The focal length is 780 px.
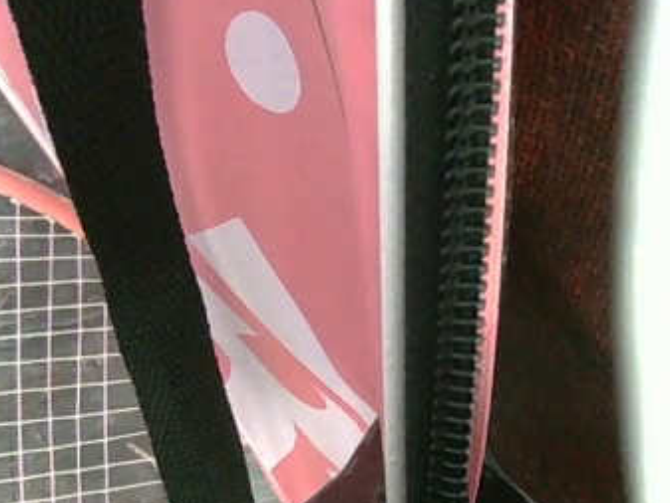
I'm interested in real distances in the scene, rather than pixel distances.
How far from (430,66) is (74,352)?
22.4cm

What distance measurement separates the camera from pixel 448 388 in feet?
0.247

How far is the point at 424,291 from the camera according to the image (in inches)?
2.90

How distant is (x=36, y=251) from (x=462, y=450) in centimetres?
21.1

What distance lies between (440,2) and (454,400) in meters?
0.037

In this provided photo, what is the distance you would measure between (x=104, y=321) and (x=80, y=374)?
0.063 feet

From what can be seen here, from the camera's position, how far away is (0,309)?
253 millimetres

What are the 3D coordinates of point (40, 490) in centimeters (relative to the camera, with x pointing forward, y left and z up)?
(25.6, 9.4, -7.7)

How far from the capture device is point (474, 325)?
74 mm

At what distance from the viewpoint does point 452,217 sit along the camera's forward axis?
0.232ft

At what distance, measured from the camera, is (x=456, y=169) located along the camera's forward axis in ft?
0.227

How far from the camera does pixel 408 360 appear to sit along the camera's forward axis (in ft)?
0.248

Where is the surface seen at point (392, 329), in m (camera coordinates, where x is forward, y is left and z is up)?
(0.075, -0.006, -0.008)

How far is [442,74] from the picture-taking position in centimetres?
6.7

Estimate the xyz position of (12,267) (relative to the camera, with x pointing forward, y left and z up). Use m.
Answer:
(0.255, 0.099, -0.006)

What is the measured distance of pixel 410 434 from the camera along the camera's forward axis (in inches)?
3.05
